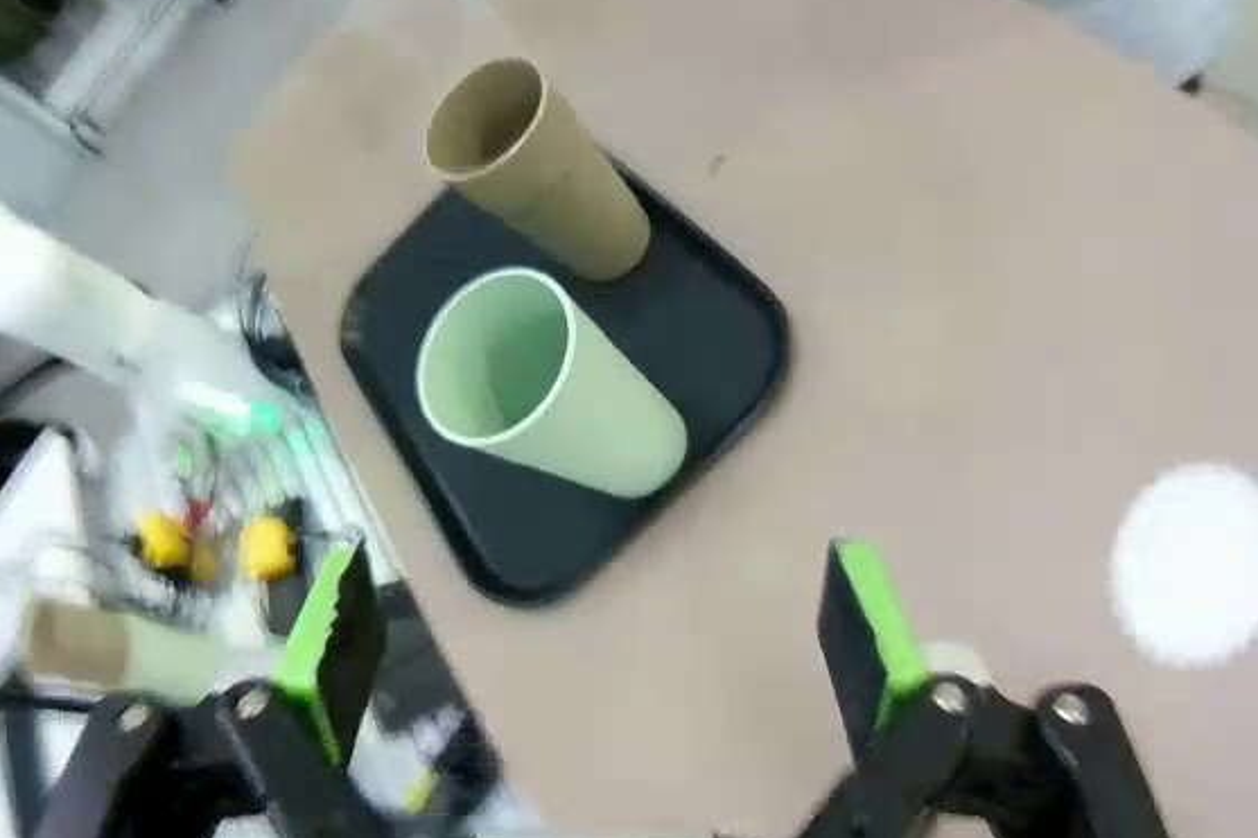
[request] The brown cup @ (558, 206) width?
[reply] Approx. 6.9 cm.
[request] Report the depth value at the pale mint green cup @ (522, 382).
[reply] Approx. 44.6 cm.
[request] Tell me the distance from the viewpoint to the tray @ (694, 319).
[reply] Approx. 51.7 cm.
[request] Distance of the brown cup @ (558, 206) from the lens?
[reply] Approx. 47.5 cm.
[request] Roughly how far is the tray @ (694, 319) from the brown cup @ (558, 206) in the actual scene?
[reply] Approx. 11.5 cm.
